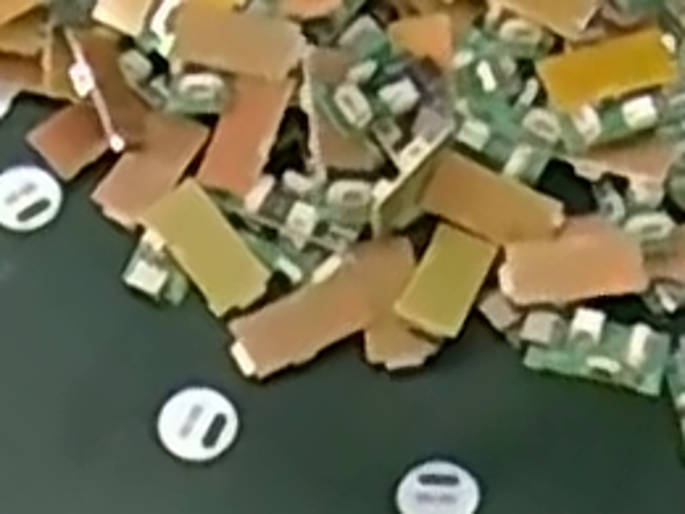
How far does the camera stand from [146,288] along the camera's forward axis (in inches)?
15.46

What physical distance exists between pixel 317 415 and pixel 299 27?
0.311ft

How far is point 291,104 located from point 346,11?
1.21 inches

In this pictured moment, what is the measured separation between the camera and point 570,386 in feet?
1.264

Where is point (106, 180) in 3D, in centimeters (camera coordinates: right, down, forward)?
(-5.6, -1.8, 40.4)

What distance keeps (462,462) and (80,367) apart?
0.288 feet

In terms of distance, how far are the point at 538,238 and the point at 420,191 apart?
30 millimetres

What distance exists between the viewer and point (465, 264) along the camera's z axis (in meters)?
0.398

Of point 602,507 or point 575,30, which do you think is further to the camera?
point 575,30

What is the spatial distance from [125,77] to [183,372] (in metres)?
0.078

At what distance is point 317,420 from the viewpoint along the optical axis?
38.1 cm

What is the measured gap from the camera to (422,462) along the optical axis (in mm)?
374

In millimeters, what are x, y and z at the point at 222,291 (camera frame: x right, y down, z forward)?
(-28, 8, 393)

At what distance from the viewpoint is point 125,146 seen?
0.404 metres

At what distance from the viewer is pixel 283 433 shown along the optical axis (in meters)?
0.380

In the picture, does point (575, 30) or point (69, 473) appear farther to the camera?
point (575, 30)

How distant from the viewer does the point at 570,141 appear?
1.342ft

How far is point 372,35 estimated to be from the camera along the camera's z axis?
0.418m

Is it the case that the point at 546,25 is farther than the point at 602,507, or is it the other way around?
the point at 546,25

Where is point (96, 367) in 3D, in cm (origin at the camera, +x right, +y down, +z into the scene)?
(-5.5, 2.5, 38.4)

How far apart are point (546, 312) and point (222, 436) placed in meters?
0.079
